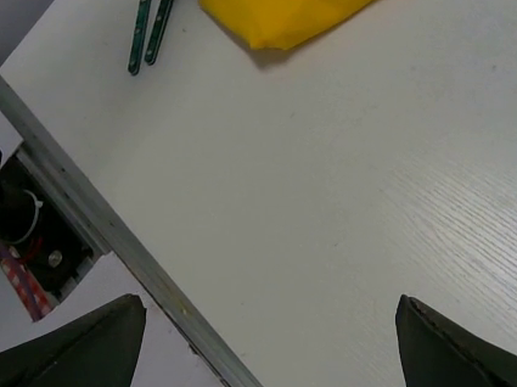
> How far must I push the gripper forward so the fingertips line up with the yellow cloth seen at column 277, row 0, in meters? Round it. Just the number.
0.41
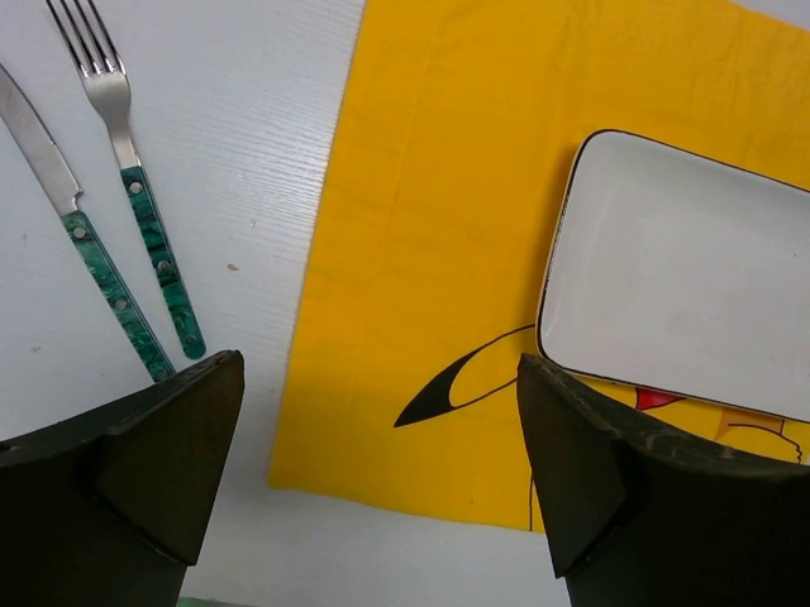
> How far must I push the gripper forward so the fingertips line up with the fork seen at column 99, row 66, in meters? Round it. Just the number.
0.20
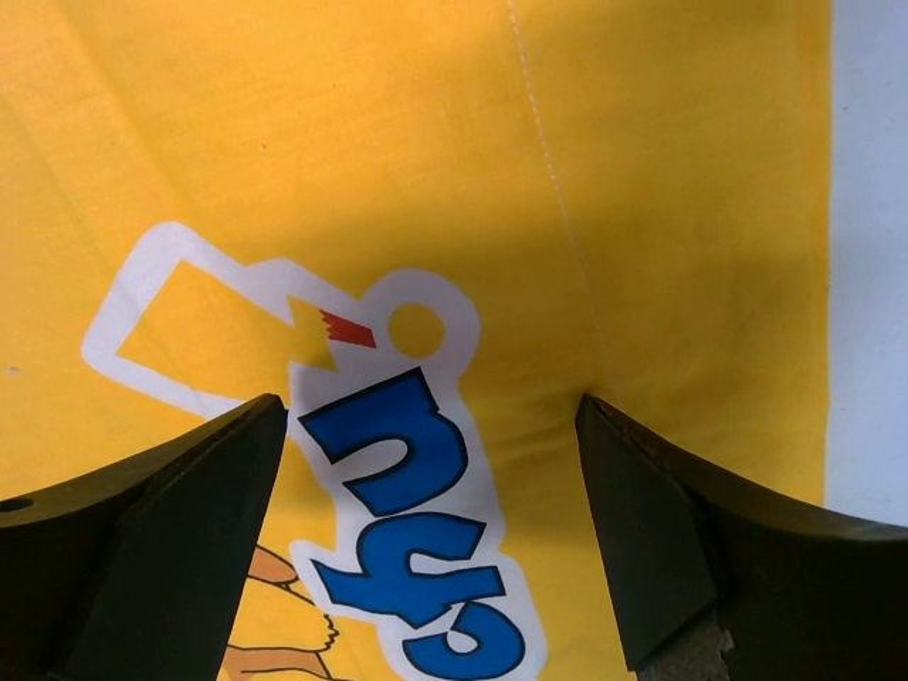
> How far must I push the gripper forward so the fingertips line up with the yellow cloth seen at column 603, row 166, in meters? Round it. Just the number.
0.02
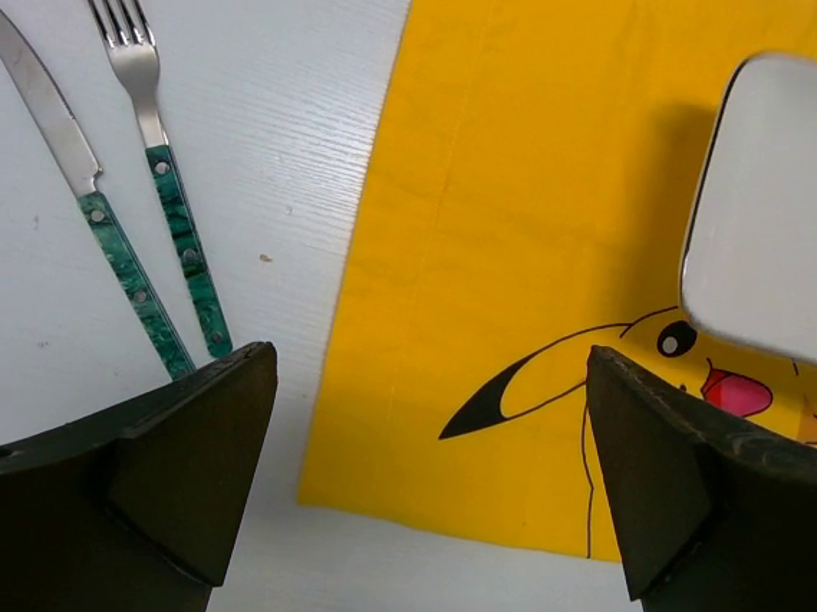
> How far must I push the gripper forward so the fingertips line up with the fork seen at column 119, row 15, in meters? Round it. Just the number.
0.21
